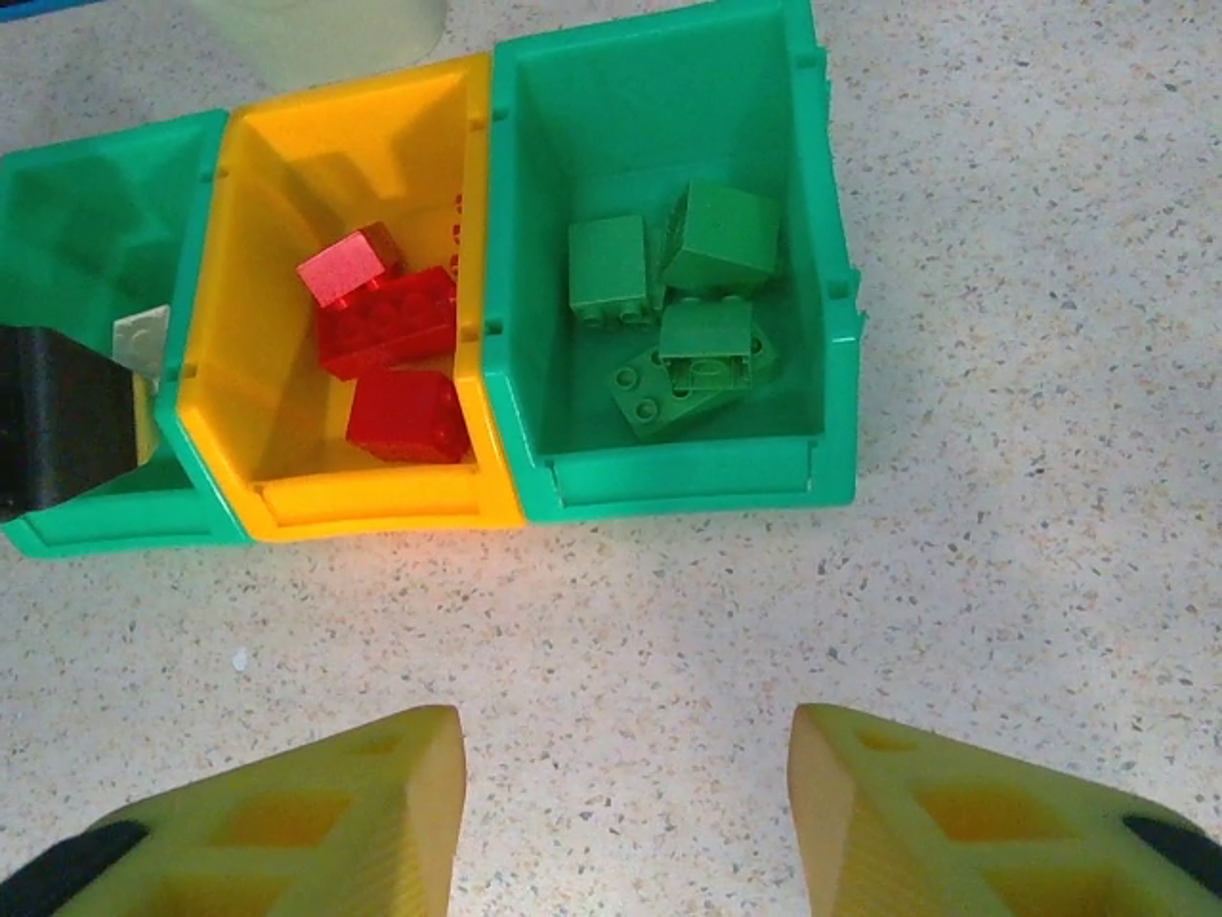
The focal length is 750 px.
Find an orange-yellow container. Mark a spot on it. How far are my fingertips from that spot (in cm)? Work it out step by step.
Where the fingertips would meet: pixel (624, 744), depth ≈ 9.3 cm
Orange-yellow container: pixel (319, 163), depth ≈ 33.2 cm
Ahead = object depth - fingertip depth = 33.2 - 9.3 = 23.9 cm
Right of the fingertips ≈ -13.3 cm
Down from the fingertips ≈ -17.0 cm
Distance = √(ahead² + right² + down²) = √(23.9² + (-13.3)² + (-17.0)²) = 32.2 cm
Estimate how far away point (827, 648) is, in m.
0.276
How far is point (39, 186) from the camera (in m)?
0.337
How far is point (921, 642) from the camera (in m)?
0.269
